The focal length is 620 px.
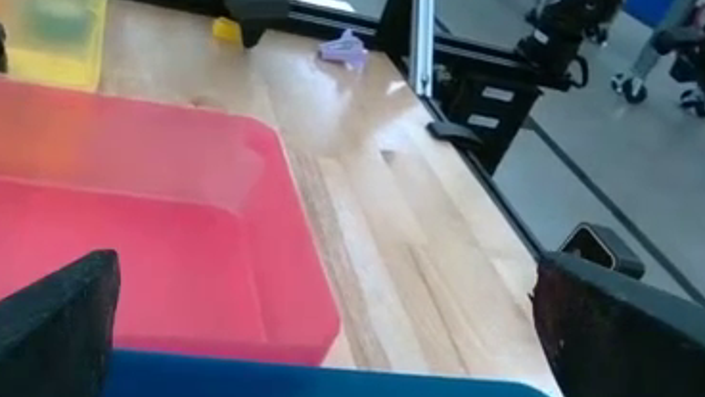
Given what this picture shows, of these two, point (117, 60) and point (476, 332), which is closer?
point (476, 332)

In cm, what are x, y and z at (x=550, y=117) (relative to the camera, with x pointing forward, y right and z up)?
(356.8, 106.8, 44.7)

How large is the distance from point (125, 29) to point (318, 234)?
12.97 inches

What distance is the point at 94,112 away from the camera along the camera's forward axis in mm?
357

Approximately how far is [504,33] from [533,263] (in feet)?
12.508

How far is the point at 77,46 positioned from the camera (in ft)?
1.697

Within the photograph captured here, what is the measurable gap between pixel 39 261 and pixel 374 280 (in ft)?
0.685

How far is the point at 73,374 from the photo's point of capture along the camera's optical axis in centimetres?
8.5

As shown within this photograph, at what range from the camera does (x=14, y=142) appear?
35.2cm

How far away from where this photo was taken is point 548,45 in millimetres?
880

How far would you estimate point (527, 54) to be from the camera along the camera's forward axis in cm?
90.3

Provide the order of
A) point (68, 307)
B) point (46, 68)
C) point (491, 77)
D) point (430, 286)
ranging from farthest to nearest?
point (491, 77) > point (46, 68) > point (430, 286) > point (68, 307)

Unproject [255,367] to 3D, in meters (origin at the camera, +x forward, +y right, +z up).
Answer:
(0.238, -0.038, -0.064)

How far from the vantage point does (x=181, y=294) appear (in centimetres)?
34.4

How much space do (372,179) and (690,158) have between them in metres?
3.702

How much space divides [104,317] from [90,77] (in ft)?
1.378

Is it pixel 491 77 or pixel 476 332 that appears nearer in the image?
pixel 476 332

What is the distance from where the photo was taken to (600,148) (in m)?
3.430

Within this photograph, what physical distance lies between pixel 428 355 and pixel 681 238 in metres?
2.830

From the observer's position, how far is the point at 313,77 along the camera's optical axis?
65.7 cm

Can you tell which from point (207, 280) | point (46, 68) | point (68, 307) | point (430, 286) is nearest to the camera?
point (68, 307)

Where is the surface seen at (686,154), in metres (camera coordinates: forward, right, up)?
(3.768, 1.857, 0.256)
